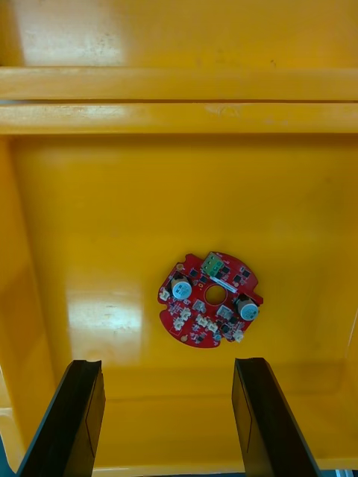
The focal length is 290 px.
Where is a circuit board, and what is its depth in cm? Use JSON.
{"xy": [209, 299], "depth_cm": 26.3}
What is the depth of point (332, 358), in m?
0.301
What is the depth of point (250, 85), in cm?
15.0
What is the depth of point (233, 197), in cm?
23.6
